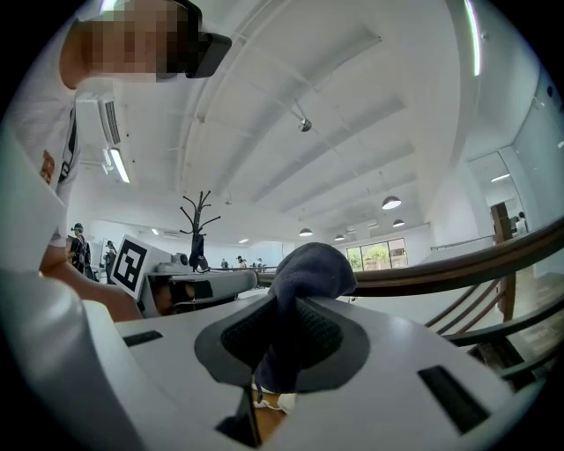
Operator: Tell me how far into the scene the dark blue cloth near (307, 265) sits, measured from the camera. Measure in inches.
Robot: 4.3 inches
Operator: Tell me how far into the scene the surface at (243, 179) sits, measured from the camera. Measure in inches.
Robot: 175.8 inches
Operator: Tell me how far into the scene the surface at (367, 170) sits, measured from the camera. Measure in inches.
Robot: 161.1 inches
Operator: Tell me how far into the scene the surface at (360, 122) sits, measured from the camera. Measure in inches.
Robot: 104.2 inches
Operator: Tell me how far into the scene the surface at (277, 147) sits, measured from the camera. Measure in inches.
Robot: 135.1 inches
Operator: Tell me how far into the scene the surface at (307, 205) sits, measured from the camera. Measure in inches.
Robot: 241.1 inches
